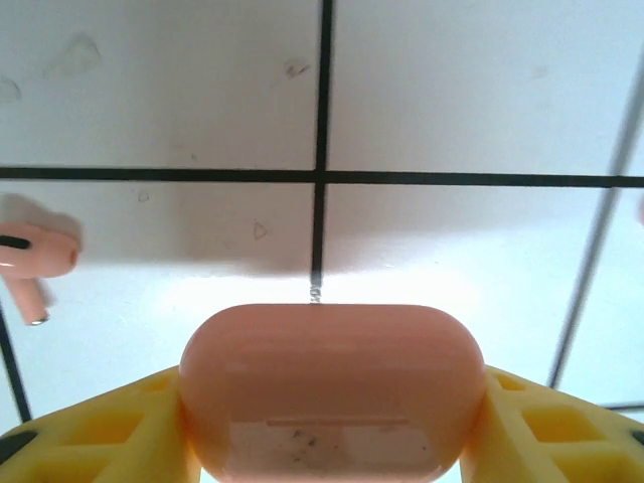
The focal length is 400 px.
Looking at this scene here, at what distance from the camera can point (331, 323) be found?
7.2 cm

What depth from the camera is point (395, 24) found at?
10.7 centimetres

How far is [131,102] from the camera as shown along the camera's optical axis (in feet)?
0.348

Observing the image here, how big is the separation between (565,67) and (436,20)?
0.043m

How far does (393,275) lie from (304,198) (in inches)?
1.60

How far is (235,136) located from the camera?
112 mm

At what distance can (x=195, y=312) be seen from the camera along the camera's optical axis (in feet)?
0.429

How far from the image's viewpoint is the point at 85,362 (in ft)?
0.435

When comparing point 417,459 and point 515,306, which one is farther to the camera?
point 515,306

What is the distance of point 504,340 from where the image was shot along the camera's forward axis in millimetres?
151

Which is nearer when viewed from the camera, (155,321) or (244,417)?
(244,417)

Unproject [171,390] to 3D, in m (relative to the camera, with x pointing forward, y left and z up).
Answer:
(0.075, 0.028, -0.028)

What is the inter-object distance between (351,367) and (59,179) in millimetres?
98

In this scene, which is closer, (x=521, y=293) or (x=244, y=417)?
(x=244, y=417)

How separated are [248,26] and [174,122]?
0.032 m

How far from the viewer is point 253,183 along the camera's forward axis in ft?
0.387

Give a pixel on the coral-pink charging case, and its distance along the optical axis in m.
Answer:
(331, 387), 0.067 m

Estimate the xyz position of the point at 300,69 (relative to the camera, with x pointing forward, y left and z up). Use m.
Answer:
(0.108, 0.005, 0.047)
